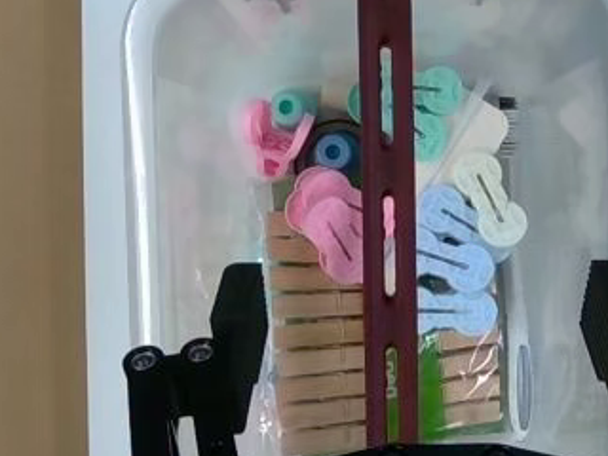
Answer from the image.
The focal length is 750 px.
What's the distance from my viewpoint to the pastel clips @ <437, 227> (metres)? Tell me briefly.

0.41 metres, roughly.

What's the distance from my viewpoint to the spot at pixel <2, 67> (metres)? Tell me briefly.

0.48 metres, roughly.

What's the distance from my viewpoint to the spot at pixel <293, 171> (metres)? Tell me briefly.

0.43 metres, roughly.

What's the distance from my viewpoint to the spot at pixel <496, 426> (metres)? Tell me briefly.

0.44 metres, roughly.

What's the distance from my viewpoint to the spot at pixel <48, 369> (metres)? Tell me briefly.

0.50 metres, roughly.

What's the distance from my viewpoint to the spot at pixel <325, 398> (metres)? Tell me briefly.

0.42 metres, roughly.

Could you estimate how far the spot at pixel <472, 432> is from the camera (metres)? Tell me briefly.

It's roughly 0.43 metres from the lens.

